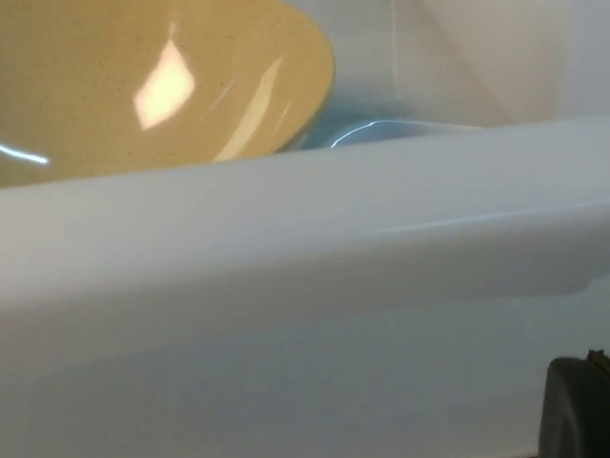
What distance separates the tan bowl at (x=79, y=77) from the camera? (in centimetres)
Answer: 38.2 centimetres
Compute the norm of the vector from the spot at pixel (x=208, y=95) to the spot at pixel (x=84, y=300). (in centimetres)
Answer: 26.4 centimetres
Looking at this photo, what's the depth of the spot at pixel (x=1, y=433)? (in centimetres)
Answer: 17.4 centimetres
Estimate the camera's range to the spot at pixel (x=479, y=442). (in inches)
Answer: 9.2 inches
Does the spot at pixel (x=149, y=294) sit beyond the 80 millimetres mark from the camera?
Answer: yes
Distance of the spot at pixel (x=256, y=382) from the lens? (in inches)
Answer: 7.1 inches
